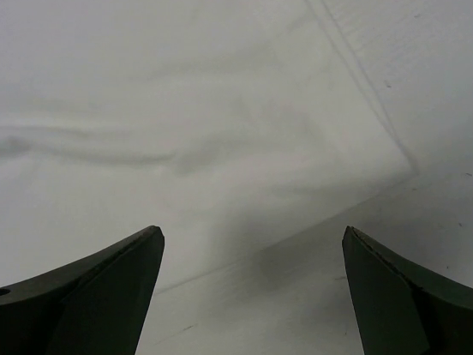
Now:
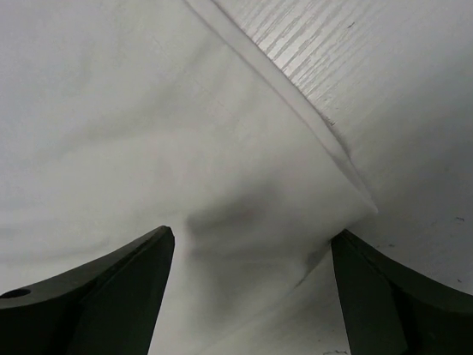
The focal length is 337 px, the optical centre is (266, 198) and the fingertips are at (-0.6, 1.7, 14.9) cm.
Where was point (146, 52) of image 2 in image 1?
[253, 13]
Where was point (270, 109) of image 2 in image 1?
[338, 78]
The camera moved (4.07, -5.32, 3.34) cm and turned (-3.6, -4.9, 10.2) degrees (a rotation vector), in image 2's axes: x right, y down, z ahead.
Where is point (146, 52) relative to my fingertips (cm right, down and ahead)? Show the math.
Same point in image 1: (253, 13)
Lens distortion: small
With the camera's turn undone = (253, 13) rotated by (3.6, 4.9, -10.2) degrees = (246, -12)
Parallax in x = 246 − 146 = 100 px
Pixels from centre = 246 − 266 = -20 px
Depth = (focal length × move right − pixels from centre × move ahead) / parallax = (337 × 4.07 − (-20) × 3.34) / 100 = (1371.59 − (-66.8)) / 100 = 1438.39 / 100 = 14.4 cm
Right of the camera = (x − centre x) × depth / focal length = (146 − 266) × 14.4 / 337 = -5.1 cm
Down from the camera = (y − centre y) × depth / focal length = (52 − 198) × 14.4 / 337 = -6.2 cm
Offset = (right, down, depth) − fingertips = (-5.1, -6.2, 14.4) − (-0.6, 1.7, 14.9) = (-4.5, -7.9, -0.5) cm
Between the fingers? no
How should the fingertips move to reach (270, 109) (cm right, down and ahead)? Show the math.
Same point in image 1: (338, 78)
Lens distortion: small
With the camera's turn undone = (338, 78) rotated by (3.6, 4.9, -10.2) degrees = (345, 37)
Parallax in x = 345 − 270 = 75 px
Pixels from centre = 345 − 266 = 79 px
Depth = (focal length × move right − pixels from centre × move ahead) / parallax = (337 × 4.07 − 79 × 3.34) / 75 = (1371.59 − 263.86) / 75 = 1107.73 / 75 = 14.8 cm
Right of the camera = (x − centre x) × depth / focal length = (270 − 266) × 14.8 / 337 = 0.2 cm
Down from the camera = (y − centre y) × depth / focal length = (109 − 198) × 14.8 / 337 = -3.9 cm
Offset = (right, down, depth) − fingertips = (0.2, -3.9, 14.8) − (-0.6, 1.7, 14.9) = (0.8, -5.6, -0.1) cm
Between the fingers? no
